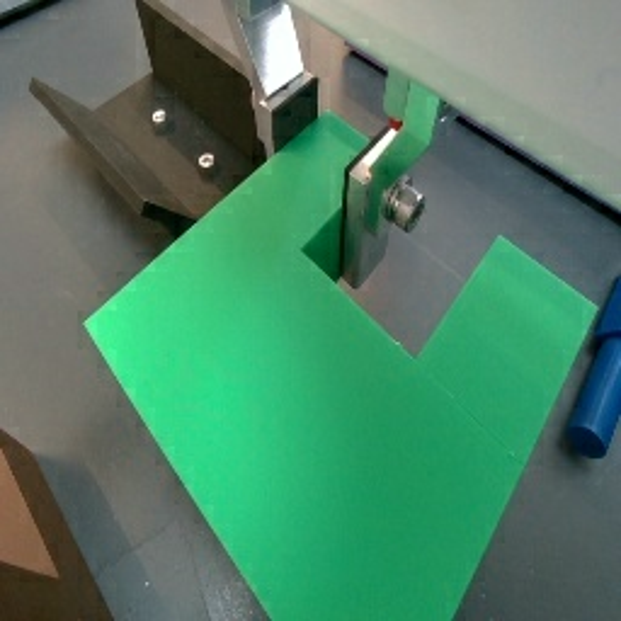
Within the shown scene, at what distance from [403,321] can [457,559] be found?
0.120 metres

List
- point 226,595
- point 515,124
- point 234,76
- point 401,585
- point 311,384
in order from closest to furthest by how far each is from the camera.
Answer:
point 515,124 → point 401,585 → point 311,384 → point 226,595 → point 234,76

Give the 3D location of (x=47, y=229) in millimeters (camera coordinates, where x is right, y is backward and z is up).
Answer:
(-154, -226, 37)

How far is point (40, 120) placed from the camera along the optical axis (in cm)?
27.1

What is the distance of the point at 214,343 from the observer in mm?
111

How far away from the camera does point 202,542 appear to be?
153mm

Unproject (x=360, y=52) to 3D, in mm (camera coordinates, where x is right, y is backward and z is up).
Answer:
(45, -301, 155)

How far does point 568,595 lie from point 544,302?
3.71 inches

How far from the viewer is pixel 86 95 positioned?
0.931 ft

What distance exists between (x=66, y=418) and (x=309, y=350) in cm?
13.3

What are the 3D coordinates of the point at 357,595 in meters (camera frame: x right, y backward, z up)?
(0.012, -0.083, -0.047)

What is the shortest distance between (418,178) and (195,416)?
0.197 metres

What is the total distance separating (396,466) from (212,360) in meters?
0.055

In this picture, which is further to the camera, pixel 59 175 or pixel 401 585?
pixel 59 175

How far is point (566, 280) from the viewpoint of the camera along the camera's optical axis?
0.689 ft

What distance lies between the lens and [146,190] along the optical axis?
7.83 inches

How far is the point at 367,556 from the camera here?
86mm

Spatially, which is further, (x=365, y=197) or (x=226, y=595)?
(x=226, y=595)

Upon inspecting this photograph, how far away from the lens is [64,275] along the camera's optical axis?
0.211 m

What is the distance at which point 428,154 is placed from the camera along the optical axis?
255 millimetres

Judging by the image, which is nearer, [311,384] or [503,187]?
[311,384]

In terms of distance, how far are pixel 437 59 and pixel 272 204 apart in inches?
3.02

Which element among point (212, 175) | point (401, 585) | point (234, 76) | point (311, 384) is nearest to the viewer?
point (401, 585)
